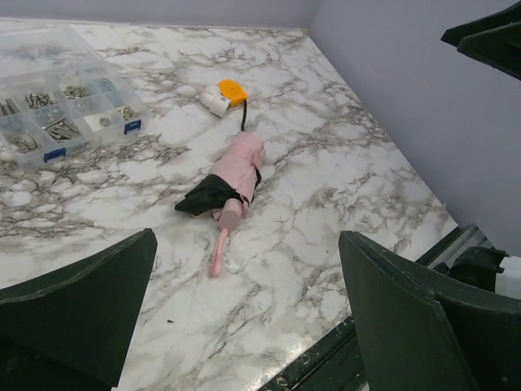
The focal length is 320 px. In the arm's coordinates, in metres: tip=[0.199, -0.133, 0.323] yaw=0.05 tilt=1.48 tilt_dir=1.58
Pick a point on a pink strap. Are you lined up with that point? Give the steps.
Pink strap: pixel (217, 252)
Spot straight below the gripper: (153, 346)
Error right in the image ~ 0.068 m
Error up in the image ~ 0.133 m
Image right, in the arm's axes = (cos(yaw), sin(yaw)) = (cos(0.05), sin(0.05)) = (0.999, 0.050)
Image up, in the arm's axes = (-sin(yaw), cos(yaw)) = (-0.050, 0.999)
Move = error right * image right + error up * image up = 0.068 * (0.999, 0.050) + 0.133 * (-0.050, 0.999) = (0.061, 0.136) m
Goal = tip + move = (0.199, -0.133) + (0.061, 0.136) = (0.260, 0.003) m
Distance to move = sqrt(0.061**2 + 0.136**2) = 0.149 m
Lined up (within 0.02 m)? 0.149 >= 0.02, so no
